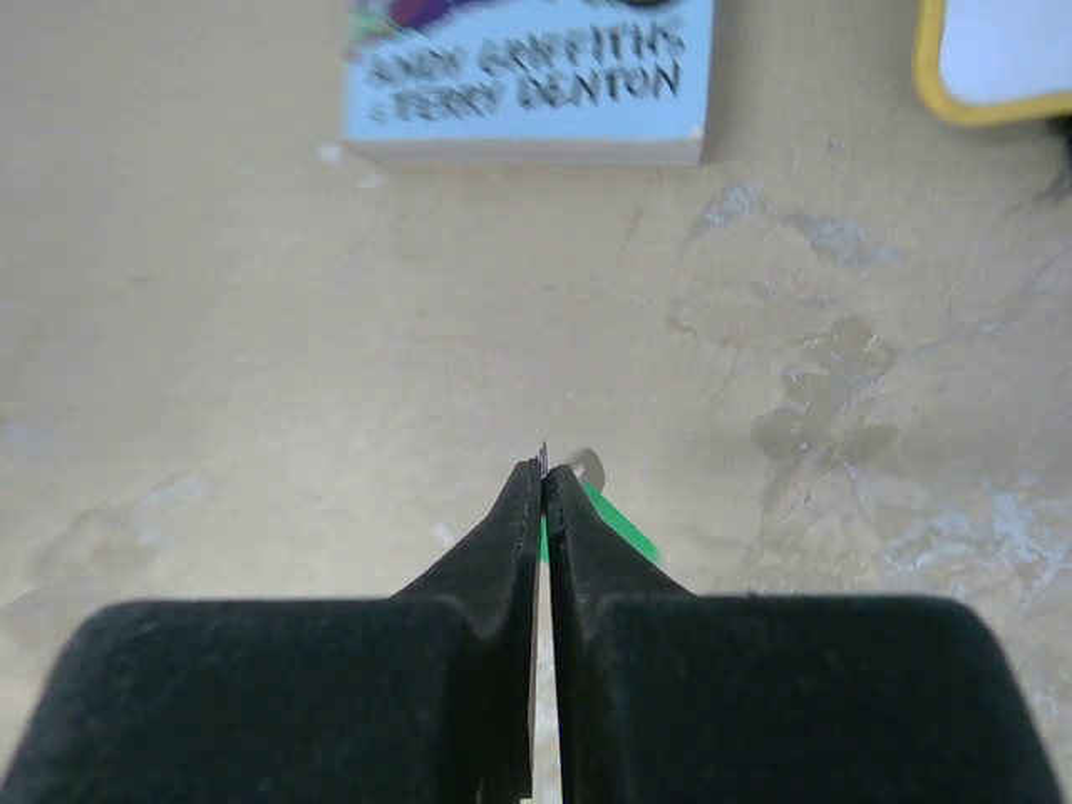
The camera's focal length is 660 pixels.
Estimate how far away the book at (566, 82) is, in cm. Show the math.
Physical size ≈ 12.9 cm
Edges: (345, 82), (709, 82)
Size in the image = 709 − 345 = 364 px
Distance from the camera = focal length × physical size / size in the image = 660 × 12.9 / 364 = 23.4 cm
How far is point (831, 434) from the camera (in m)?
0.230
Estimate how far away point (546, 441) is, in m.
0.246
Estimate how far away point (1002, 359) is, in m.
0.221
